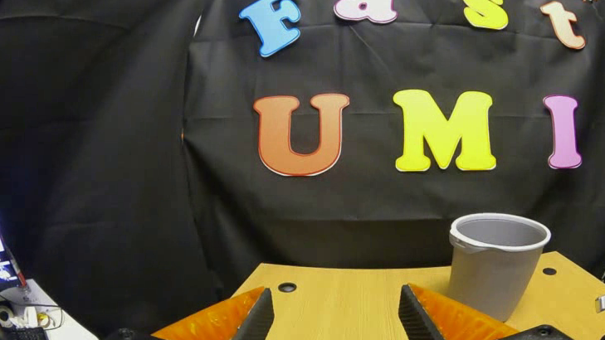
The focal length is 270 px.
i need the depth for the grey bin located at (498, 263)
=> 30.4 cm
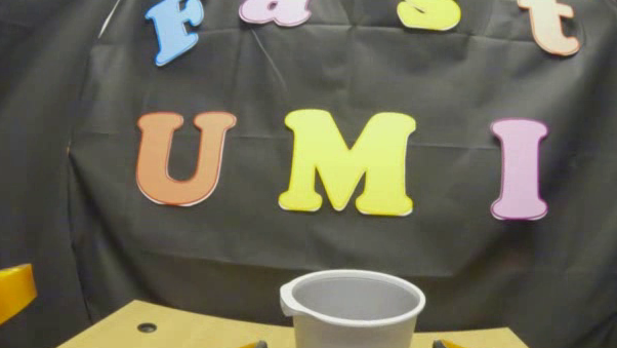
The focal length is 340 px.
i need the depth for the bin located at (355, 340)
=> 38.8 cm
